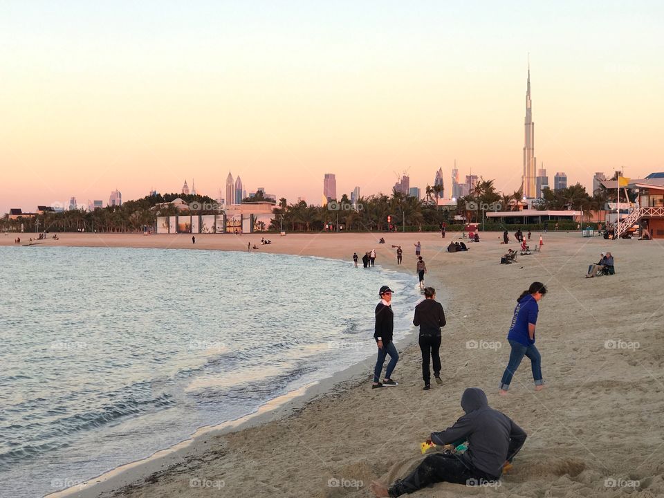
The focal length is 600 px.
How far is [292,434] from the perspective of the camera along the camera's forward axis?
31.6ft

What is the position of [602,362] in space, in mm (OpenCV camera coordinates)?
(5108, 2139, 11266)

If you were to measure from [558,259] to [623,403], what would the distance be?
33149 millimetres

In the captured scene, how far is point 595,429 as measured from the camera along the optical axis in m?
7.54

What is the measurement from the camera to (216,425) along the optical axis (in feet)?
35.4

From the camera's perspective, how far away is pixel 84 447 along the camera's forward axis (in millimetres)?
10180

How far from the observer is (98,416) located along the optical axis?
11945 millimetres

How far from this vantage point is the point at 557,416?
831 cm

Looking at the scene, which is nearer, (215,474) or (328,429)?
(215,474)

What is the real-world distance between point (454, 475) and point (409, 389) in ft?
17.8

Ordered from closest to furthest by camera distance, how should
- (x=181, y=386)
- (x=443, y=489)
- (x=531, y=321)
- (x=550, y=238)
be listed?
(x=443, y=489), (x=531, y=321), (x=181, y=386), (x=550, y=238)

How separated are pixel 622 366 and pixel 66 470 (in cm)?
951

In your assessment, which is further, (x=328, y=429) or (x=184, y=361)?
(x=184, y=361)

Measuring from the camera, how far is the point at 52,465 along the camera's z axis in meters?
9.39

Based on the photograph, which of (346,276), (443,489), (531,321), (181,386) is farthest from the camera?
(346,276)

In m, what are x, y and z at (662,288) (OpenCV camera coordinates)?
(11.11, 1.34, 20.03)

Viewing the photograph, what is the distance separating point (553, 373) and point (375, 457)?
186 inches

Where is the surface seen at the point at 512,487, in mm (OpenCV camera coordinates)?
(1772, 2350, 5859)

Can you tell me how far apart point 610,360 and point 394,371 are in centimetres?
439

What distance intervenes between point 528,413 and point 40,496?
690cm

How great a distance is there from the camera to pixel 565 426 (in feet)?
25.7

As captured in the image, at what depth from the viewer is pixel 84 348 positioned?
1995 centimetres

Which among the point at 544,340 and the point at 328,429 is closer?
the point at 328,429
